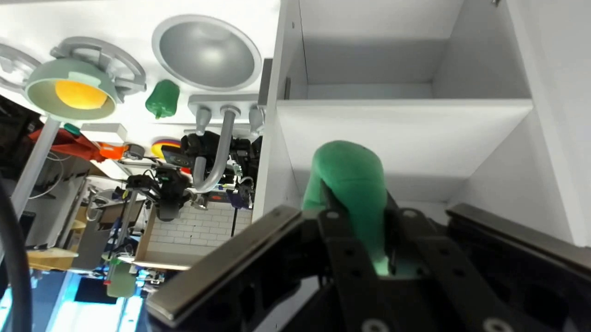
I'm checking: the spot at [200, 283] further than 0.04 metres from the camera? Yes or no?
Yes.
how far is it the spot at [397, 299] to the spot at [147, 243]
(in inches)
Around 69.9 inches.
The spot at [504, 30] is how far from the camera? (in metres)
Around 0.365 metres.
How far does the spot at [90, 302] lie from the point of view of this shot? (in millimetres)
Around 4177 millimetres.
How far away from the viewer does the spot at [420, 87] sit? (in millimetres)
Around 608 millimetres.
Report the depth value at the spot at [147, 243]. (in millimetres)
Around 1661 millimetres.
